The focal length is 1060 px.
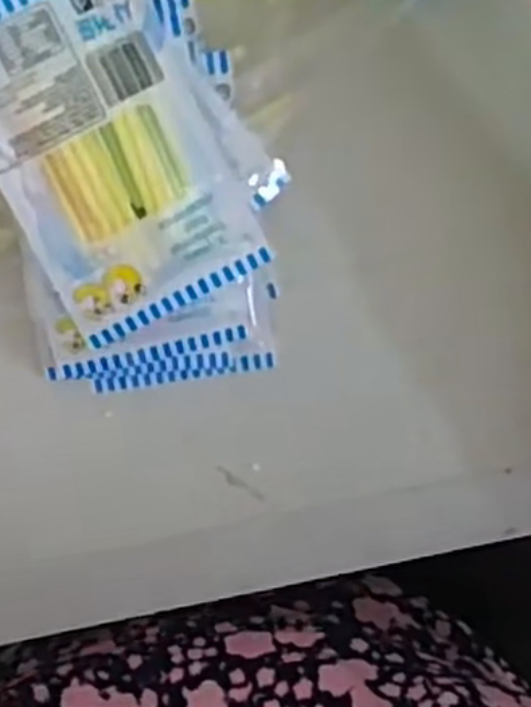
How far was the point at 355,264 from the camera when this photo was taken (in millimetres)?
384

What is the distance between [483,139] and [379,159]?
36 mm

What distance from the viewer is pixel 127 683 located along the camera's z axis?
1.252 ft

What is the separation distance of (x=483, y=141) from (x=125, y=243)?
130 mm

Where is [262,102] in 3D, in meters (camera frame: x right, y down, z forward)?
(-0.001, -0.084, 0.372)

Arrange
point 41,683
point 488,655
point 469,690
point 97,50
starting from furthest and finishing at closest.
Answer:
point 488,655 → point 41,683 → point 469,690 → point 97,50

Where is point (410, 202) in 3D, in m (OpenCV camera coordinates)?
(0.051, -0.052, 0.381)

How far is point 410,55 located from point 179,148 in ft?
0.30

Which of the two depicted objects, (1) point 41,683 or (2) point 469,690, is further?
(1) point 41,683

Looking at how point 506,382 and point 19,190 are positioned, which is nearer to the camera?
point 19,190

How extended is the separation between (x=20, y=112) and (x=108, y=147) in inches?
1.07

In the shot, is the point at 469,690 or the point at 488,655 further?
the point at 488,655

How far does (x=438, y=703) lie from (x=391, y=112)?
0.20 meters

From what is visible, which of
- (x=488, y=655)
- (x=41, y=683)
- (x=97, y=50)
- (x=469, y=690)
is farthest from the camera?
(x=488, y=655)

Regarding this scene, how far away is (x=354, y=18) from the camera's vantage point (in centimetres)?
36.8

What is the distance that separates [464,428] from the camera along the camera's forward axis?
380 millimetres

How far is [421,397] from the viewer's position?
38.3cm

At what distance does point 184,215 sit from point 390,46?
0.315 ft

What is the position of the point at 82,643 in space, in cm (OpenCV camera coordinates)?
(-7.4, 11.7, 42.1)

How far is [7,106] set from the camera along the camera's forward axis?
322 millimetres

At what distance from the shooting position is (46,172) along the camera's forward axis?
1.077ft

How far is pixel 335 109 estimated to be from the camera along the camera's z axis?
1.236 ft

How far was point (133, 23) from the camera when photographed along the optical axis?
12.78 inches
